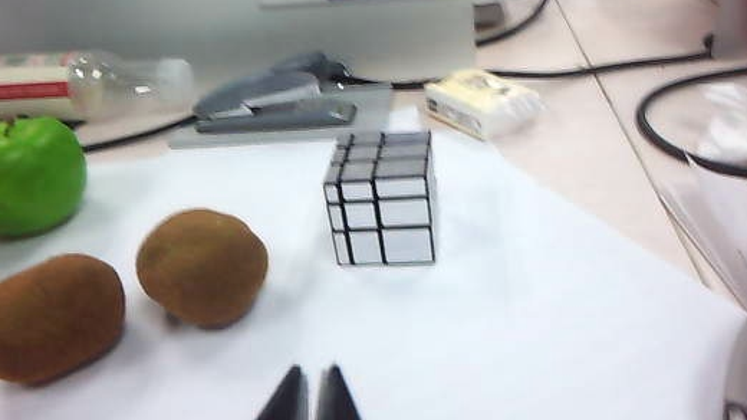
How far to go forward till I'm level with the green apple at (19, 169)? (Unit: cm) Something like 27.4 cm.
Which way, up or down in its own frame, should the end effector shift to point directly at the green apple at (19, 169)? You'd move down.
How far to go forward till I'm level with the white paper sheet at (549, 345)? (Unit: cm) Something like 14.7 cm.
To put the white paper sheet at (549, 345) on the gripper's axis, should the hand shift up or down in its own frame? It's down in the gripper's frame.
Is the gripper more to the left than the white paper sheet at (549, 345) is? yep
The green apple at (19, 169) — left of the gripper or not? yep
